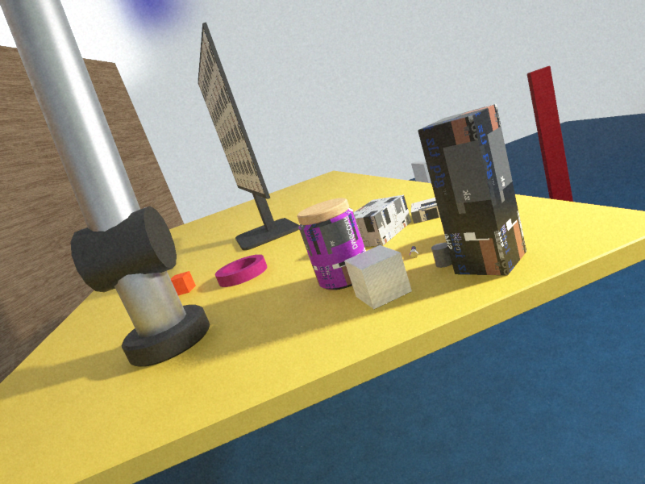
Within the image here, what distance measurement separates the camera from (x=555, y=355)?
1.49 m

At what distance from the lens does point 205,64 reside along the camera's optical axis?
99.5 cm

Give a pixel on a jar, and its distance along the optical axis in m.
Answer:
[330, 240], 0.619 m

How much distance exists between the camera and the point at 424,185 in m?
1.15

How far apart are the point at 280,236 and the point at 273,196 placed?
0.93 m

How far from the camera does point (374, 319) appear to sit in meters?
0.52

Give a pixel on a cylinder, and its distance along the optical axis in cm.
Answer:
[441,255], 59.6 cm

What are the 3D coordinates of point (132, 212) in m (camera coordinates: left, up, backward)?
(0.273, 0.042, -0.600)

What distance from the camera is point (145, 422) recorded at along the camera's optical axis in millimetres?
467

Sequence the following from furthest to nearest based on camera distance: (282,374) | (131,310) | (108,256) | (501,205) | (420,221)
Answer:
(420,221)
(131,310)
(108,256)
(501,205)
(282,374)

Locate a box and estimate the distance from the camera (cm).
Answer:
(382, 219), 78.5 cm

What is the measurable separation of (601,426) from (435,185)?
1.07 meters

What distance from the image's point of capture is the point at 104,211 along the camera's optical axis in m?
0.58

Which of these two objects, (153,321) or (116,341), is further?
(116,341)

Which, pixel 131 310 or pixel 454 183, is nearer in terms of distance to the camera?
pixel 454 183

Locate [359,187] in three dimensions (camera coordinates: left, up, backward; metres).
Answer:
(-0.129, 0.192, -1.471)

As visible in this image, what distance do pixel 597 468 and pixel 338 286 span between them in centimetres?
93.9

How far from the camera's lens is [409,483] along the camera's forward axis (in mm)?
1191

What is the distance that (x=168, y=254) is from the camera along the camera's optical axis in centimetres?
63.0

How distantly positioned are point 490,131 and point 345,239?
24.5 cm
